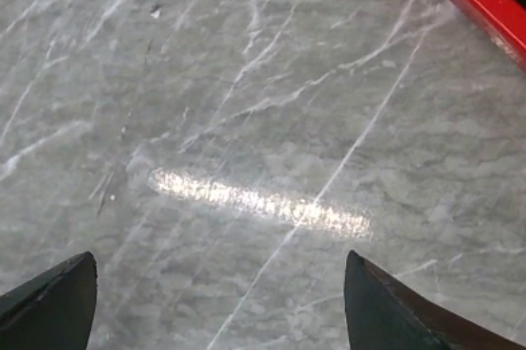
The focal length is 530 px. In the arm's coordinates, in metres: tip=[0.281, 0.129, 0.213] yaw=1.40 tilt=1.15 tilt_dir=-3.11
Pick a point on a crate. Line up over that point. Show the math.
Crate: pixel (506, 26)
Going straight down, the gripper lands at: (365, 300)
Offset right in the picture ≈ 0.090 m
Offset up in the picture ≈ 0.124 m
Picture right, in the arm's axes = (cos(yaw), sin(yaw)) = (cos(1.40), sin(1.40)) = (0.170, 0.985)
Picture up, in the arm's axes = (-sin(yaw), cos(yaw)) = (-0.985, 0.170)
Move = offset right * picture right + offset up * picture up = 0.090 * (0.170, 0.985) + 0.124 * (-0.985, 0.170) = (-0.107, 0.110) m
New position = tip + move = (0.281, 0.129) + (-0.107, 0.110) = (0.174, 0.239) m
Distance to move = sqrt((-0.107)^2 + 0.110^2) = 0.153 m
Lined up before moving (within 0.02 m)? 0.153 >= 0.02, so no
